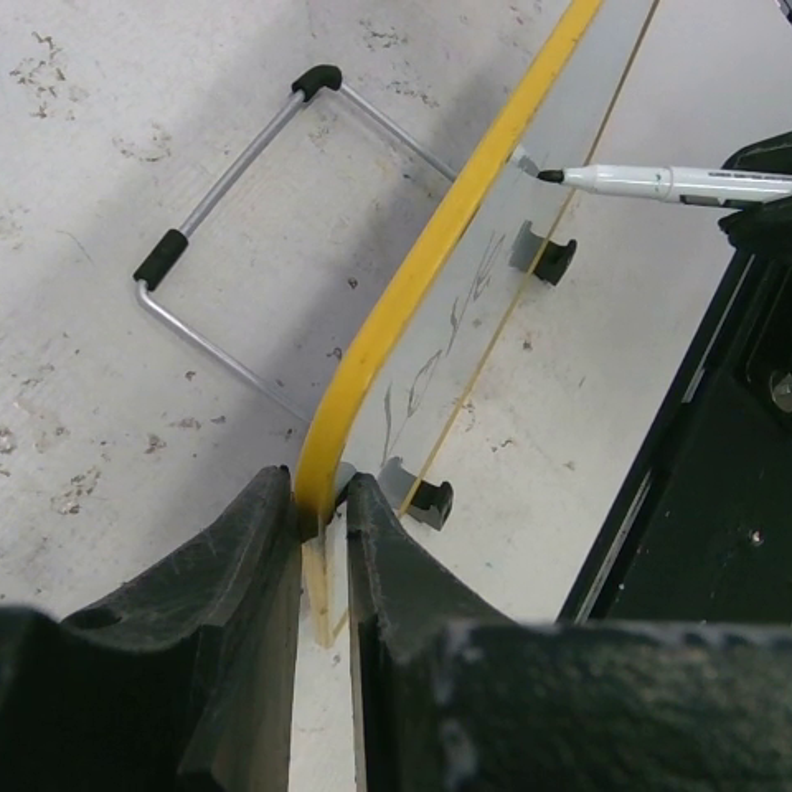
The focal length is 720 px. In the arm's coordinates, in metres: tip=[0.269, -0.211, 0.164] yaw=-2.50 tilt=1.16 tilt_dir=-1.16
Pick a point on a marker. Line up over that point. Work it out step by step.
Marker: at (675, 185)
Going straight down, the gripper lands at: (154, 519)
Offset right in the image ≈ 0.098 m
Offset up in the image ≈ 0.086 m
Image right, in the arm's axes = (cos(yaw), sin(yaw)) = (cos(-2.50), sin(-2.50)) = (-0.801, -0.598)
Image up, in the arm's axes = (-sin(yaw), cos(yaw)) = (0.598, -0.801)
Move = offset right × image right + offset up × image up = 0.098 × (-0.801, -0.598) + 0.086 × (0.598, -0.801) = (-0.027, -0.127) m
Target = tip + move = (0.269, -0.211) + (-0.027, -0.127) = (0.242, -0.338) m
Length of the move = √((-0.027)² + (-0.127)²) = 0.130 m
Lined up before the move (within 0.02 m)? 0.130 ≥ 0.02, so no
